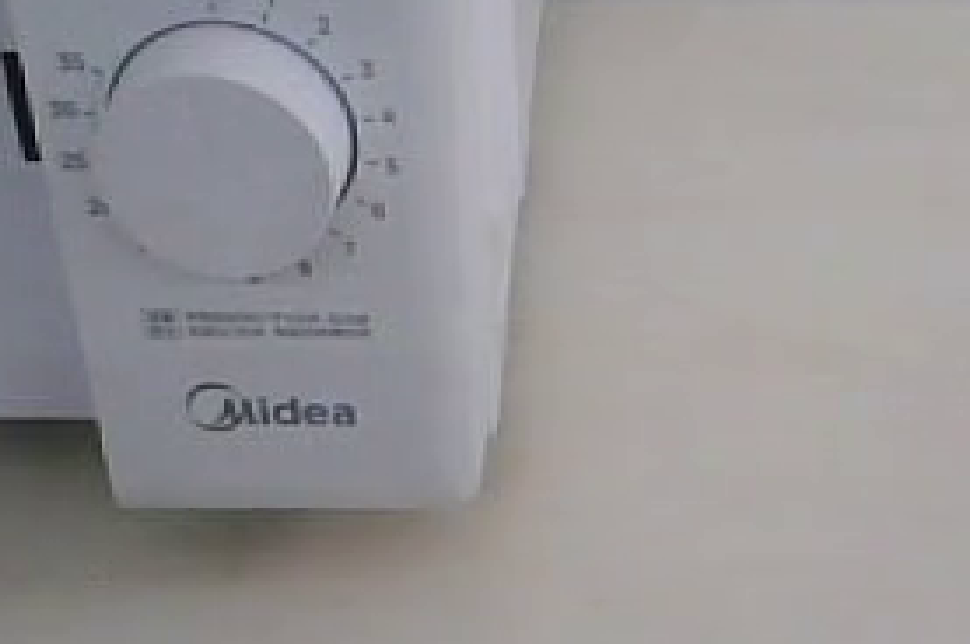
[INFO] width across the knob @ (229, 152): 0.04 m
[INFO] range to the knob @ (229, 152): 0.32 m
